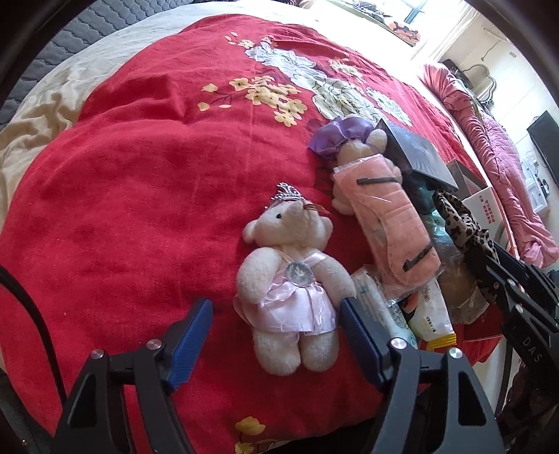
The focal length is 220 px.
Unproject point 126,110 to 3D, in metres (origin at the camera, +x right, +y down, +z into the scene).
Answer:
(-0.141, -0.125, 0.134)

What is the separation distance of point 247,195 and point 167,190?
0.056 metres

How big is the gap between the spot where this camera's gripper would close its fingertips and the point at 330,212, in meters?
0.082

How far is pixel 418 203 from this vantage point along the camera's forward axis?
16.9 centimetres

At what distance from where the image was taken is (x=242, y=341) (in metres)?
0.112

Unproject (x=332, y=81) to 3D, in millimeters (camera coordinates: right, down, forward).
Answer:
(90, -267, 269)

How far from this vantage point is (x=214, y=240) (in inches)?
5.08

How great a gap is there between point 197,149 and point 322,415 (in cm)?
20.5

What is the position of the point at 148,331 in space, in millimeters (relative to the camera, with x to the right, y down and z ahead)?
(-71, 48, 96)

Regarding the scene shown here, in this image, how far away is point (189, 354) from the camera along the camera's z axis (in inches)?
3.01

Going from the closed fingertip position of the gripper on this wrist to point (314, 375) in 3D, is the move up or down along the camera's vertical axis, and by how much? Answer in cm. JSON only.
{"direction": "down", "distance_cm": 4.6}

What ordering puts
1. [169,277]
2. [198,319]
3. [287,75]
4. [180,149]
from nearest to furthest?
1. [198,319]
2. [169,277]
3. [180,149]
4. [287,75]

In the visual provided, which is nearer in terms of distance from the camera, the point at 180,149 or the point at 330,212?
the point at 180,149

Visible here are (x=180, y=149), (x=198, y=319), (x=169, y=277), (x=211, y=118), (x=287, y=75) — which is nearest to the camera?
(x=198, y=319)

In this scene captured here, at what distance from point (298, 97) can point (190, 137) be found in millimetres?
152

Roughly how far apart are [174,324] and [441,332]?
0.155m

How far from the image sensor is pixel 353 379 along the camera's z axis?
120mm

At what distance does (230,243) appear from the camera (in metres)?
0.132

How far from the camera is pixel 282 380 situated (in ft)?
0.355

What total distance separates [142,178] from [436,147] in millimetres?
496

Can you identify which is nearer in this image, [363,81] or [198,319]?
[198,319]

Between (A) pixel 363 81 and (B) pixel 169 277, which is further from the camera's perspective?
(A) pixel 363 81

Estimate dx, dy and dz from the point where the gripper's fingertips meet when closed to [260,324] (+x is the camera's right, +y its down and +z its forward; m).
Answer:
(-0.008, 0.002, -0.036)

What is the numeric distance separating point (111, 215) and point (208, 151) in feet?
0.267

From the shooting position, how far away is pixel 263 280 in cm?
10.0

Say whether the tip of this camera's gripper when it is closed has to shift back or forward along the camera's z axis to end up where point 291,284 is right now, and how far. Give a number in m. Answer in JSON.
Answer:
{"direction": "back", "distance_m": 0.026}

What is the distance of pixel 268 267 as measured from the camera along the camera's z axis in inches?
4.16
